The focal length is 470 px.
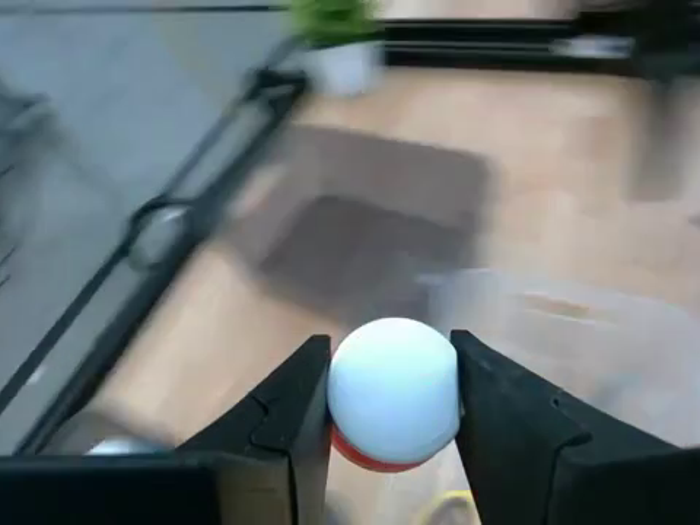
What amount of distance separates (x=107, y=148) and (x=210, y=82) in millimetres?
612

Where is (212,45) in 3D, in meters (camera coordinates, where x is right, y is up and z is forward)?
(-0.779, 1.223, 2.653)

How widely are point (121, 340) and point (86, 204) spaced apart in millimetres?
1929

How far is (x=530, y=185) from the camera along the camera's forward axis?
42.5 centimetres

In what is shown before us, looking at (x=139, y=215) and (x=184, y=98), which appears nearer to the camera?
(x=139, y=215)

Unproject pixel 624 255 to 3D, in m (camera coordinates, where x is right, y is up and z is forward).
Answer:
(0.211, 0.005, 0.363)

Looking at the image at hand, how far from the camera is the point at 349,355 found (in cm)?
9.1

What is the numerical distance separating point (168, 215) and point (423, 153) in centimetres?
165.0

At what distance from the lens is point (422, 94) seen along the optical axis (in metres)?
0.538

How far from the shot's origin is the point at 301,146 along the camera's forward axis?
17.57 inches

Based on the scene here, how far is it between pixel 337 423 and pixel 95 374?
377mm

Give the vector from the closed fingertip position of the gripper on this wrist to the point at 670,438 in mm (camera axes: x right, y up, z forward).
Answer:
(185, -86, 175)

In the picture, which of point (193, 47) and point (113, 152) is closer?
point (113, 152)

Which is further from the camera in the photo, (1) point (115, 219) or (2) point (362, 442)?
(1) point (115, 219)

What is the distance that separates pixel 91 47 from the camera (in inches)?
120.45

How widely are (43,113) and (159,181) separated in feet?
4.120

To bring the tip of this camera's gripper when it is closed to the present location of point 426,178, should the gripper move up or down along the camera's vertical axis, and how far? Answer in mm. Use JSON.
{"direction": "up", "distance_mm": 89}

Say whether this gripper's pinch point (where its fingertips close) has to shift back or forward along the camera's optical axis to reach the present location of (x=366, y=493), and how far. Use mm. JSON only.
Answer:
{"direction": "forward", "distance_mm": 194}

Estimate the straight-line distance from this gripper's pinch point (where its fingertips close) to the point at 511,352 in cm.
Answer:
25.6

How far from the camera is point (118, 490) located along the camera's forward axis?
35 millimetres

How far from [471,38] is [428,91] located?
0.286 ft

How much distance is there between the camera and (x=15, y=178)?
2.315 meters

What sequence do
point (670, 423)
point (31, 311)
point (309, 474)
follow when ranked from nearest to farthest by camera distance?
point (309, 474), point (670, 423), point (31, 311)

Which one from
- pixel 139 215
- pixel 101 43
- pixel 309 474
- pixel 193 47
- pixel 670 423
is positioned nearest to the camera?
pixel 309 474

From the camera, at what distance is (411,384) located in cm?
8.7

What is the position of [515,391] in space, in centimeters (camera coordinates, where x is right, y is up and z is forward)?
(2.6, -2.0, 7.4)

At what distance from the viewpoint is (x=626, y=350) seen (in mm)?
321
